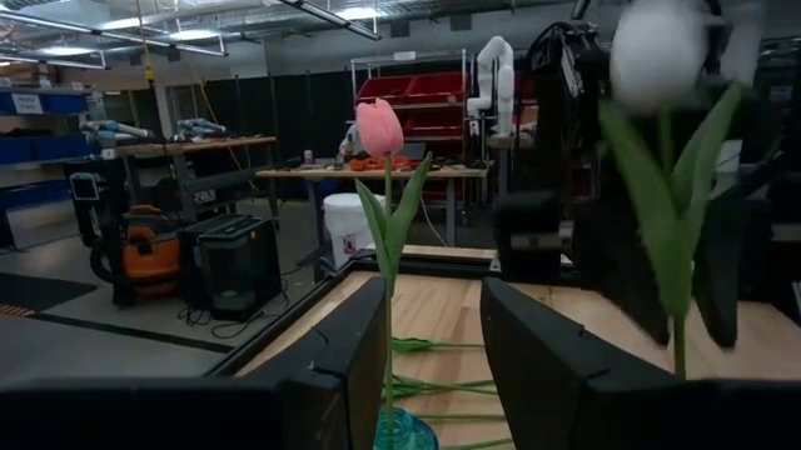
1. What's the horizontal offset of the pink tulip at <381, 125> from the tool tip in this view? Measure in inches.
I'd say 1.1 in to the left.
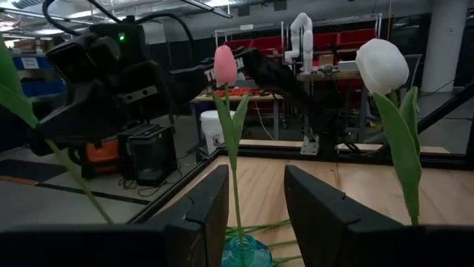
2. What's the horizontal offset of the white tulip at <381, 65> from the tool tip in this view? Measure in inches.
I'd say 3.9 in to the right.
